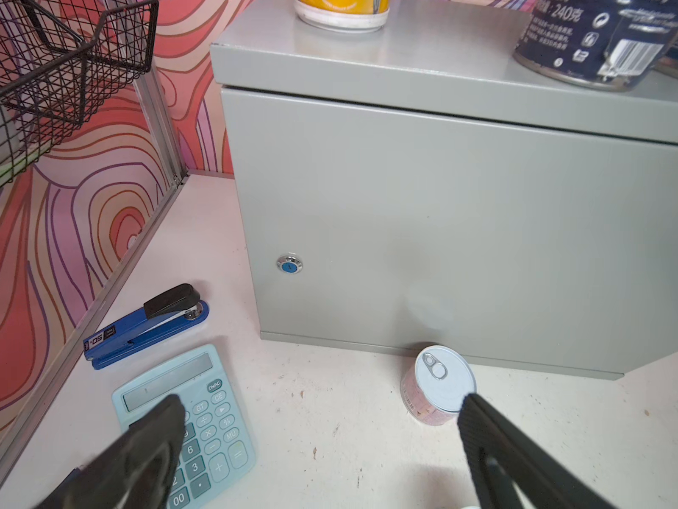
The depth at the calculator is 31 centimetres.
Width-wise, the blue stapler comes in at 5 centimetres.
The blue stapler has a depth from the camera of 39 centimetres.
